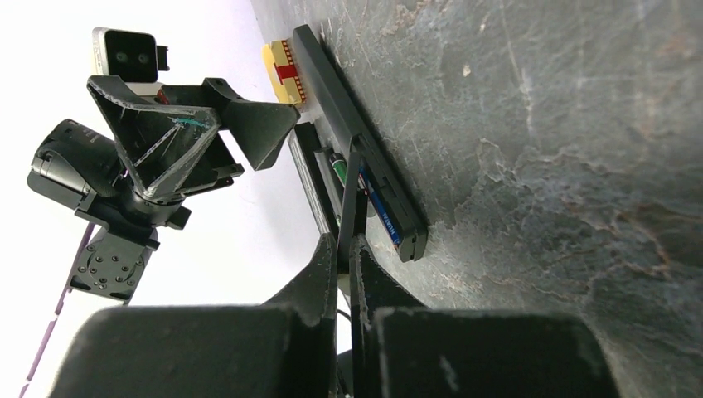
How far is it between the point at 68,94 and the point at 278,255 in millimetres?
508

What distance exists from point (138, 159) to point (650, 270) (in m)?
0.281

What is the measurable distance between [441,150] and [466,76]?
1.16 inches

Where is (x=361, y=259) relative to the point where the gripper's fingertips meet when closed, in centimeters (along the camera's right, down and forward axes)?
(0.5, 0.2, -3.8)

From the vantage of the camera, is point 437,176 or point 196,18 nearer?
point 437,176

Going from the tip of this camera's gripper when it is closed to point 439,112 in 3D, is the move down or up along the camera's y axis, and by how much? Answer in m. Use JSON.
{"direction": "up", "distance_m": 0.042}

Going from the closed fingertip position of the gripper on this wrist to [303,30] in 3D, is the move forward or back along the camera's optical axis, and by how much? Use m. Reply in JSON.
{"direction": "forward", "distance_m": 0.059}

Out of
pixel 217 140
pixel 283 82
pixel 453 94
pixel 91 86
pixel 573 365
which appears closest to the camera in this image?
pixel 573 365

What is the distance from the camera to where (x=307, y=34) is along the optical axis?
0.205 m

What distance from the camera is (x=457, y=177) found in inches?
4.17

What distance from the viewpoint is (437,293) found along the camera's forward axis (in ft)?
0.542

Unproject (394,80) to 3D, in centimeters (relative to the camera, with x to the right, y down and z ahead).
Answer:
(1.6, -4.2, 12.6)

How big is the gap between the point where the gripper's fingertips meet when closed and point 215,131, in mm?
123

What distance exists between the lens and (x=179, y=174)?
24.2 cm

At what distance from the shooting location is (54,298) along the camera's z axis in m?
0.714

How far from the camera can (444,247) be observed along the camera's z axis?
5.38 inches

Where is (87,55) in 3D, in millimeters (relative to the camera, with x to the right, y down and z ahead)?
(-494, -273, 669)

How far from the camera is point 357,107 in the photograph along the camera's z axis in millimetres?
185

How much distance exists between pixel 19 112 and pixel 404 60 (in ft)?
2.761

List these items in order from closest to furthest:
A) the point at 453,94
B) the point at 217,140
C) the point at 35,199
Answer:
the point at 453,94 → the point at 217,140 → the point at 35,199

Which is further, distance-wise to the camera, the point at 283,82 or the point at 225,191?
the point at 225,191

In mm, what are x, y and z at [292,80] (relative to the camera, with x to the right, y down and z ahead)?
(-59, -124, 368)

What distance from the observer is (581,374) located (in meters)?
0.031

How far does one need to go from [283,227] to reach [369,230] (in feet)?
1.738

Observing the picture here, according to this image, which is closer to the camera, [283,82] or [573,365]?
[573,365]

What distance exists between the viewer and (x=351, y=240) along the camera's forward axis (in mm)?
134
